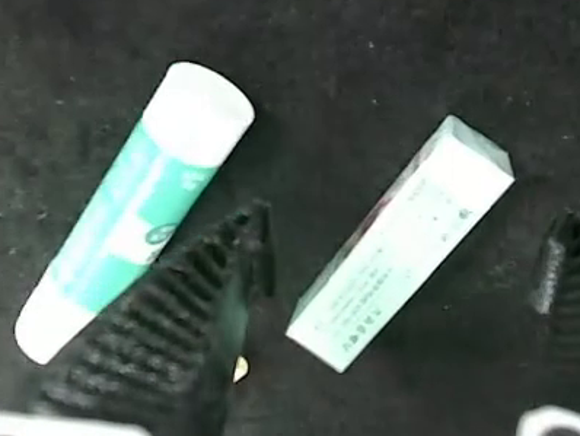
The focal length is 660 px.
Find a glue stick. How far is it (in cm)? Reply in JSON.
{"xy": [133, 207], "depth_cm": 14.7}
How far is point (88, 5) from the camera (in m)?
0.151
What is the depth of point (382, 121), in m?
0.147
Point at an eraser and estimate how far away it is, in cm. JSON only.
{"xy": [401, 242], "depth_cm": 13.7}
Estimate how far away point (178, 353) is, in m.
0.094
